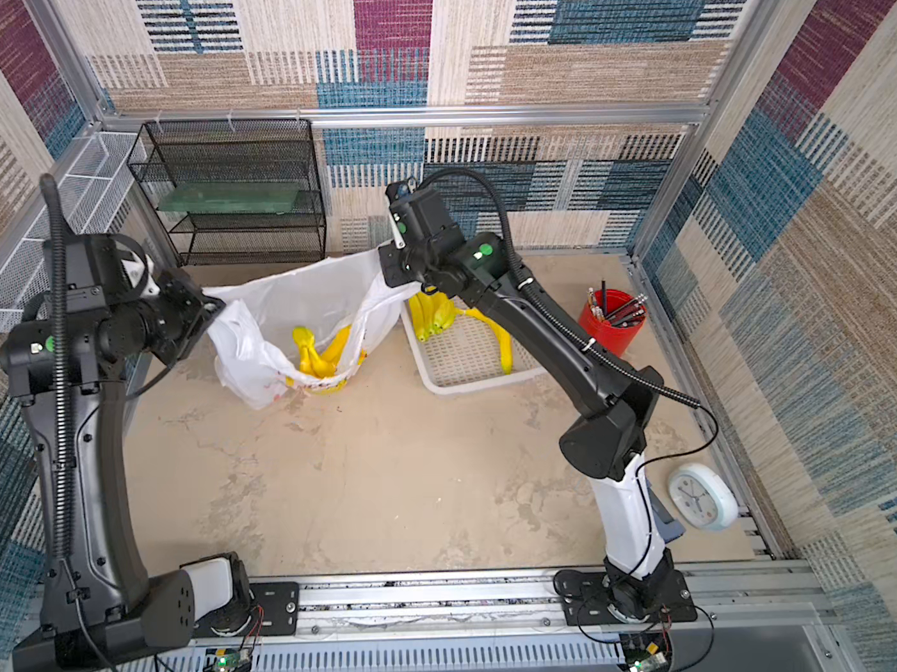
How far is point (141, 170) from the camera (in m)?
0.926
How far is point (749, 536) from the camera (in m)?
0.834
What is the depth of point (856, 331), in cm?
68.9
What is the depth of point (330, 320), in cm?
102.3
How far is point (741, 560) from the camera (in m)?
0.812
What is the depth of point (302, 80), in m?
0.915
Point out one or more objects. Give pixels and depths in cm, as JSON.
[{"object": "green board on shelf", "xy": [184, 197], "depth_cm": 100.5}, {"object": "black wire shelf rack", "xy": [254, 185], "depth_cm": 110.1}]
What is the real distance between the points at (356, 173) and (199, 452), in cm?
66.5
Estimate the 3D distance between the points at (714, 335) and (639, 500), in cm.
57.1
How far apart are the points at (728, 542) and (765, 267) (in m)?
0.474
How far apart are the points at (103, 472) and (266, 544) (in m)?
0.507
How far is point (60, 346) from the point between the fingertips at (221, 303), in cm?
27.0
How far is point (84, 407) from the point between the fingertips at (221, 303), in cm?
28.4
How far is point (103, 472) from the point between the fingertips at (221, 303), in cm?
30.0
